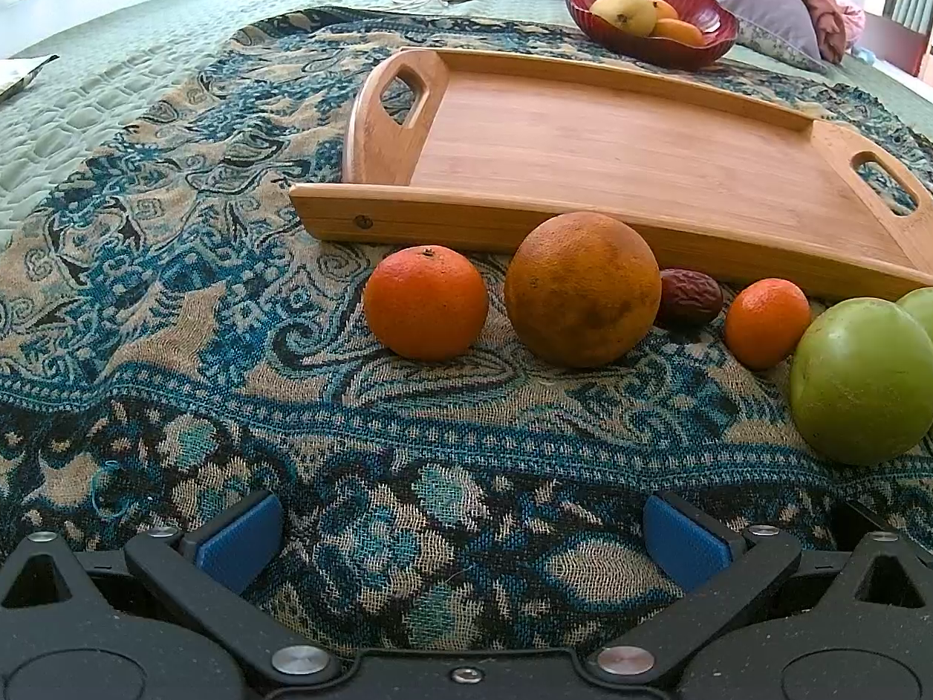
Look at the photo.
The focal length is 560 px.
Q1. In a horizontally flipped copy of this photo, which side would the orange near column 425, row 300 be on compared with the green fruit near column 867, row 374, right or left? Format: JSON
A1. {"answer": "right"}

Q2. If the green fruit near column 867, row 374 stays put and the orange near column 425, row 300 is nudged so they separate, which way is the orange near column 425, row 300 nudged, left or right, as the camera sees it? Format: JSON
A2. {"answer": "left"}

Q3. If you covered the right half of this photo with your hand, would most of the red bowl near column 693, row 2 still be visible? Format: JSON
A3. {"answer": "no"}

